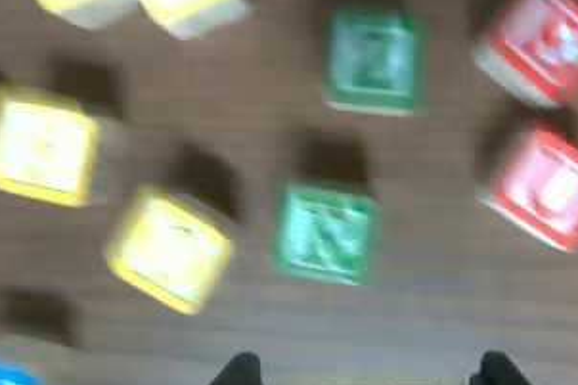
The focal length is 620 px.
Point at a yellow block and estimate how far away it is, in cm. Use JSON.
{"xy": [167, 248], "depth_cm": 20.5}
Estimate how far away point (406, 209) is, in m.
0.237
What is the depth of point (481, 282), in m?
0.238
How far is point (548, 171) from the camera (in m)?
0.206
